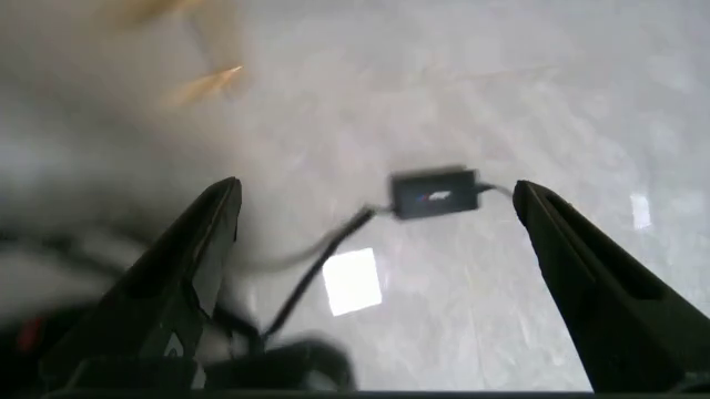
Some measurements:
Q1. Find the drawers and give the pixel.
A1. I can't tell, because I don't see any drawers.

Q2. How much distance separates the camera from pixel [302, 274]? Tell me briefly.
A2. About 83.0 cm from the camera.

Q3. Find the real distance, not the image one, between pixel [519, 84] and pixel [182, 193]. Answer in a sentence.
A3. It's about 85.8 cm.

